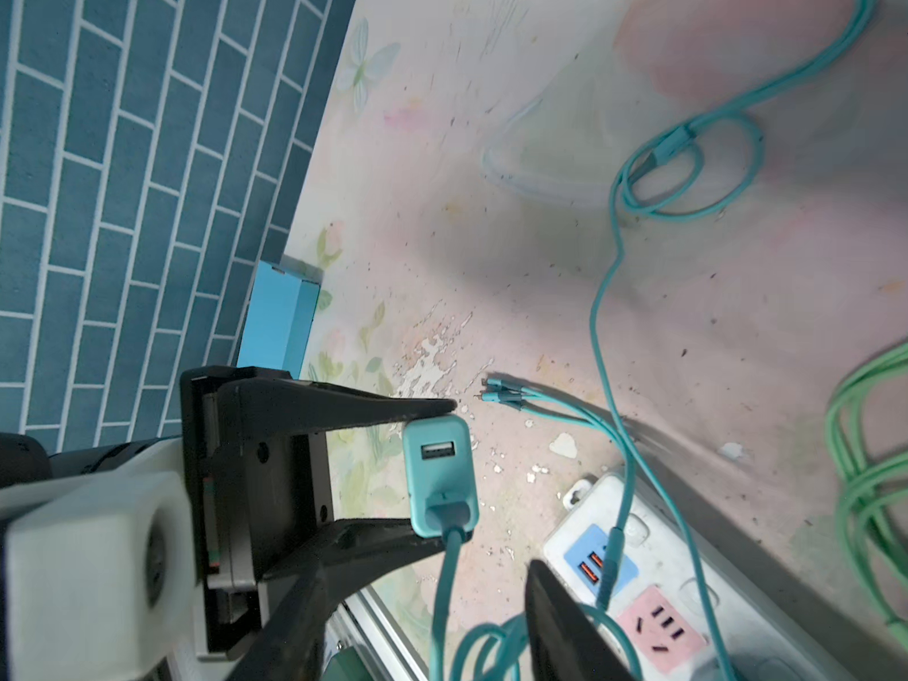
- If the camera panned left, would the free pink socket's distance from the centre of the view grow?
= yes
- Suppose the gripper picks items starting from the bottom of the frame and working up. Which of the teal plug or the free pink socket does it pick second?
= the teal plug
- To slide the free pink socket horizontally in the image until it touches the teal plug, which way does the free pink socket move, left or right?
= left
